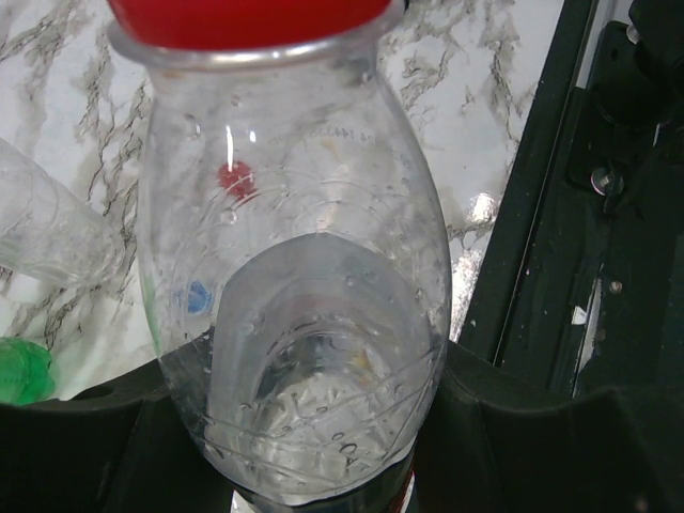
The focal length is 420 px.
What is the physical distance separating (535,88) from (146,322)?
0.422 meters

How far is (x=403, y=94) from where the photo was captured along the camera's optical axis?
0.405 metres

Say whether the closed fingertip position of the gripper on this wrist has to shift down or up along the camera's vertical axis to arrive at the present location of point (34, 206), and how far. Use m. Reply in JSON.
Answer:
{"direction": "up", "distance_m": 0.050}

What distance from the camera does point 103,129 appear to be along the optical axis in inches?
15.00

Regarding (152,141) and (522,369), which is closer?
(522,369)

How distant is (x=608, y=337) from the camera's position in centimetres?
34.6

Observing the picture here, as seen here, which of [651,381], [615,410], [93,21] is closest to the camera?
[615,410]

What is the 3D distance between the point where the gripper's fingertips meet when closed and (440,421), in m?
0.070

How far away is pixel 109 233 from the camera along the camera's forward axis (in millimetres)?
328

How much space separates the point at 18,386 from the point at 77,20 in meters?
0.354

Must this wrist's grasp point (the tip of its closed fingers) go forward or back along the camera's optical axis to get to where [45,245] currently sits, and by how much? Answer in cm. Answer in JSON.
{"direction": "forward", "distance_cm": 10.9}

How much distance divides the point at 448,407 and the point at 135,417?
54 mm

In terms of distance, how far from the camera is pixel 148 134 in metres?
0.380

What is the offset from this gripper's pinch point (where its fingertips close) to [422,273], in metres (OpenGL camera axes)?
(0.072, 0.009, -0.203)

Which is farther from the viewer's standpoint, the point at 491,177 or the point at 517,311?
the point at 491,177

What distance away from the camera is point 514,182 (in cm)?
38.7

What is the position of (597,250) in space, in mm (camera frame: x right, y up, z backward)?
(225, 10, -368)

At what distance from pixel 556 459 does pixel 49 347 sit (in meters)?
0.383

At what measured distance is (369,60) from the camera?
1.343ft

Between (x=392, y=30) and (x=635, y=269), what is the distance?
1.064 ft

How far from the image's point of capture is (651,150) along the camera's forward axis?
15.44 inches

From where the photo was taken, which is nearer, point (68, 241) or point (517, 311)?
point (68, 241)

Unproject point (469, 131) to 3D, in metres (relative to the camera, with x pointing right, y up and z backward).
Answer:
(0.119, 0.124, -0.397)

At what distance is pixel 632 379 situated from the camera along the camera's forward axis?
337mm

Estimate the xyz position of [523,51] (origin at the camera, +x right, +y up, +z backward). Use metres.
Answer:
(0.184, 0.216, -0.427)

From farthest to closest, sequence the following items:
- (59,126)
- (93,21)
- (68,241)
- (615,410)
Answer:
1. (93,21)
2. (59,126)
3. (68,241)
4. (615,410)

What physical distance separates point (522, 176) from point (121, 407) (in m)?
0.395
